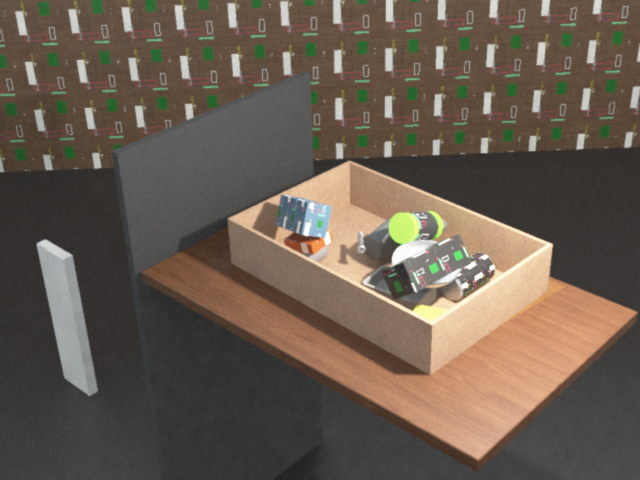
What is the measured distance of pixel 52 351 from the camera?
3546mm

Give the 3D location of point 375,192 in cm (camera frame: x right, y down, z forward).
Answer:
(13.8, -11.8, 239.0)

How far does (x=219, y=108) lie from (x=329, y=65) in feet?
7.878

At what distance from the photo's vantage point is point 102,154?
4801 millimetres

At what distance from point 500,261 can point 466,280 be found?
5.91 inches

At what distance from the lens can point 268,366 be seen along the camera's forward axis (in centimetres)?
274.5

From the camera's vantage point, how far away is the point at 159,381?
242.3cm

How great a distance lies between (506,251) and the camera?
2.148 m

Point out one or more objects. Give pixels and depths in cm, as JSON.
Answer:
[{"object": "can", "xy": [470, 277], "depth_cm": 207.1}]

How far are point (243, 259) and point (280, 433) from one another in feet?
2.892

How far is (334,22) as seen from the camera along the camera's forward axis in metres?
4.496

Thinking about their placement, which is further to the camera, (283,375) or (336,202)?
(283,375)

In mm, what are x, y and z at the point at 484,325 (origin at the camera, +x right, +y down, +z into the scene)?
(336, 174, 1967)

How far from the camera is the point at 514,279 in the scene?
78.30 inches

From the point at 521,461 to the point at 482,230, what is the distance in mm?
1115

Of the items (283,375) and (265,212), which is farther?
(283,375)

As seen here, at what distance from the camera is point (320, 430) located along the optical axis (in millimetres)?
3067

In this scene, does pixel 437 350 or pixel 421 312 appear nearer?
pixel 437 350
